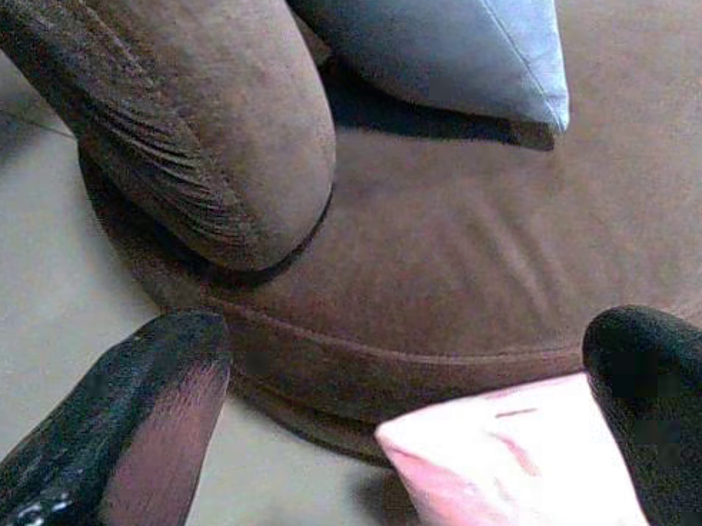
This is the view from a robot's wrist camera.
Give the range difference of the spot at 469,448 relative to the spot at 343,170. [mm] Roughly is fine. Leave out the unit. -87
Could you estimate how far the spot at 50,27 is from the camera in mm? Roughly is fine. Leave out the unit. 254
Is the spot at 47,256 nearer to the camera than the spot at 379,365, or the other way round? spot at 379,365
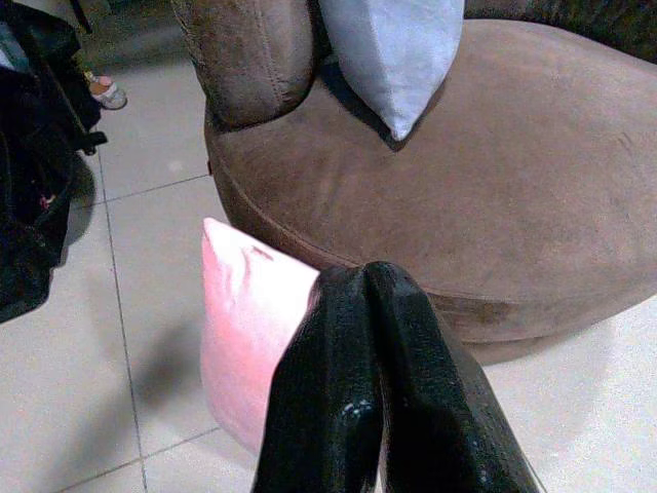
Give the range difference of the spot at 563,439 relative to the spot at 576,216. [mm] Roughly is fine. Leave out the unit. 230
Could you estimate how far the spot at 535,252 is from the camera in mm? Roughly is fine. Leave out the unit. 429
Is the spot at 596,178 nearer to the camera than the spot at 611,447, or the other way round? spot at 596,178
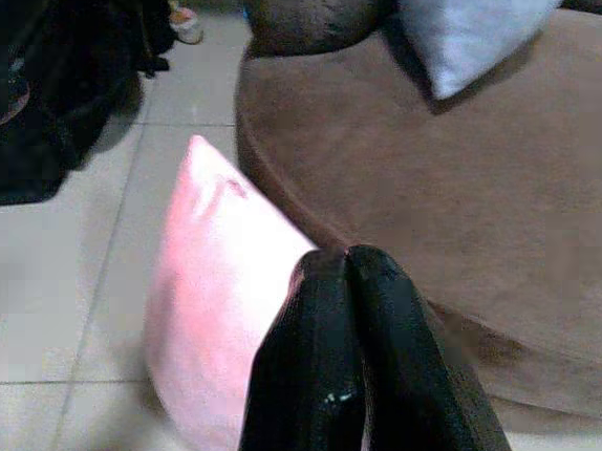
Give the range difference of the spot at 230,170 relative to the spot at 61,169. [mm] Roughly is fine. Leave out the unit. -414
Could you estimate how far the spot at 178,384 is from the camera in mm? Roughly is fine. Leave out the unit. 404
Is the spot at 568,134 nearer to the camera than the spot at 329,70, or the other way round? spot at 568,134
